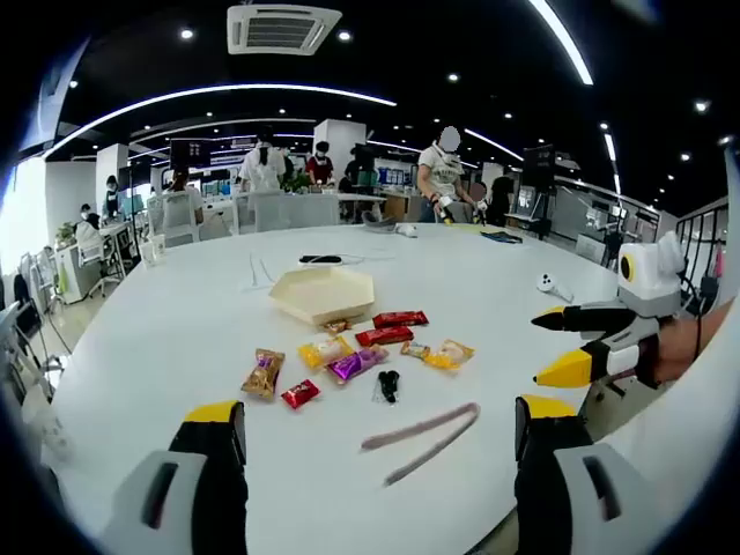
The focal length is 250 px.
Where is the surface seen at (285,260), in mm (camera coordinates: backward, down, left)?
(-692, -80, 272)

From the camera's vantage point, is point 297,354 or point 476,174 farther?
point 476,174

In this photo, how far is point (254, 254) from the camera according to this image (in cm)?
72.7

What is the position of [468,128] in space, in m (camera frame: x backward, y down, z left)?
(-4.348, -3.561, -2.084)

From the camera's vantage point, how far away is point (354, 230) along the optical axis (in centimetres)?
111.6

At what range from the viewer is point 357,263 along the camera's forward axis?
0.708 metres

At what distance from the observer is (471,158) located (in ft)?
17.379

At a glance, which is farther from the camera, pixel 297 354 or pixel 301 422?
pixel 297 354

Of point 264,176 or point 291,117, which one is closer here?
point 264,176

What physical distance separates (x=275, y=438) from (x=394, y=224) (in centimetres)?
104.5

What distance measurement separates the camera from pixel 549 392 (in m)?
0.270

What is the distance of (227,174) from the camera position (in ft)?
15.482

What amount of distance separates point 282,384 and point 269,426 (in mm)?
66

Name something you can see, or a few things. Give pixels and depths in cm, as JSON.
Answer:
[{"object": "cream hexagonal container", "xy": [322, 293], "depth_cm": 50.3}]

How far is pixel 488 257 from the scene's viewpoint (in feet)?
2.947

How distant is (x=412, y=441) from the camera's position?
219 millimetres

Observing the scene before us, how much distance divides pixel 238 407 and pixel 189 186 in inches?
92.09

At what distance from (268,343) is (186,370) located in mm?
142
